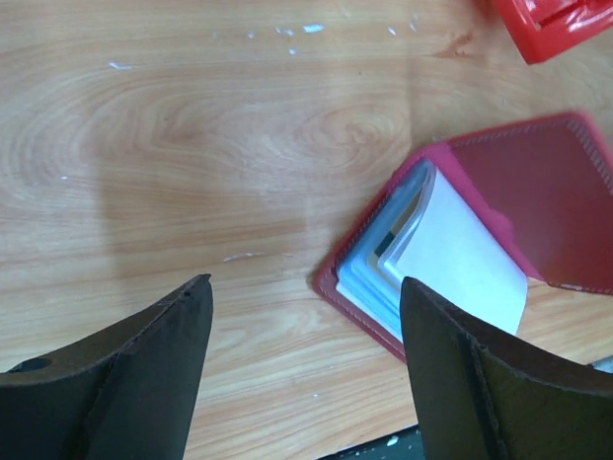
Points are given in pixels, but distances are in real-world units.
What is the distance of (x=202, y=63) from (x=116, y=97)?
0.115ft

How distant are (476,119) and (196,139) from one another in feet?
0.457

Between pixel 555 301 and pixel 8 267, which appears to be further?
pixel 555 301

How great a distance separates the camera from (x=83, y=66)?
154 mm

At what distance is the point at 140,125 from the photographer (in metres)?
0.165

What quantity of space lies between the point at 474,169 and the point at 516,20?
0.064m

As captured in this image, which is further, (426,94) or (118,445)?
(426,94)

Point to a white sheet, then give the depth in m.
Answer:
(466, 255), 0.204 m

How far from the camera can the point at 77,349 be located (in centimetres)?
8.3

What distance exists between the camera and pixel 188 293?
0.397 feet

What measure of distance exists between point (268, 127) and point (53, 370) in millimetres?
133

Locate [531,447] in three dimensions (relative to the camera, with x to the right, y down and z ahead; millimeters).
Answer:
(33, 32, 61)

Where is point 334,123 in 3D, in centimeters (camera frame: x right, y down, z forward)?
(1.2, -4.7, 19.1)

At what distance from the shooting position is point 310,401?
8.48 inches

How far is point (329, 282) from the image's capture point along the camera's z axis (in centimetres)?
20.2

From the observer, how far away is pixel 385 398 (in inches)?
9.11

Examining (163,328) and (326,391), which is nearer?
(163,328)

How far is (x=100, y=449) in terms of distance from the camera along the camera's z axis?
6.8cm
